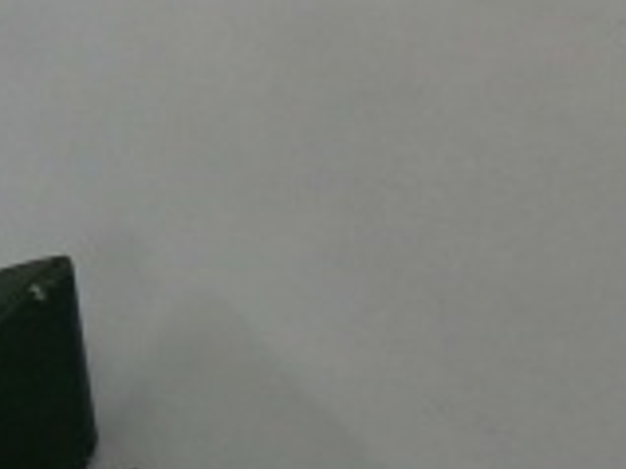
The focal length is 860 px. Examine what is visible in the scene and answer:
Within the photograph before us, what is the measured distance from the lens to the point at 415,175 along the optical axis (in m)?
0.11

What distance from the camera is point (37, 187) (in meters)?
0.12

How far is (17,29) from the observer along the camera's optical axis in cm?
12.9

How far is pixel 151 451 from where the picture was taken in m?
0.10

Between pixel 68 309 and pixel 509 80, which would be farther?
pixel 509 80

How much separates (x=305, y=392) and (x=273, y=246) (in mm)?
19

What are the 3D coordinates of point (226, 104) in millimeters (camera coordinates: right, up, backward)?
(-11, 18, -119)

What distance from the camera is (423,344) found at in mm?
100

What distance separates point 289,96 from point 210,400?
4.2 cm

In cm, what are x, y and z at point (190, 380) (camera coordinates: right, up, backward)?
(-1.4, -1.7, -10.2)

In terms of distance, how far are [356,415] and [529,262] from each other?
0.092 feet

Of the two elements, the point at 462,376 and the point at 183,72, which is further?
the point at 183,72

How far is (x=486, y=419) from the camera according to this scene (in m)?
0.10

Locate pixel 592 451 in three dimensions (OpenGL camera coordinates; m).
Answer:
(0.031, -0.024, -0.092)

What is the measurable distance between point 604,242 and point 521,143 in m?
0.02

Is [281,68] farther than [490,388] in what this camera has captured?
Yes

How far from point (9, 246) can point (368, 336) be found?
0.05 metres

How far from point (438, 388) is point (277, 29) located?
0.185 ft

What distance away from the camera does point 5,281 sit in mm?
82

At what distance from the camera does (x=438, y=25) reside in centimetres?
12.0

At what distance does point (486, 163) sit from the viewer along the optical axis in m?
0.11
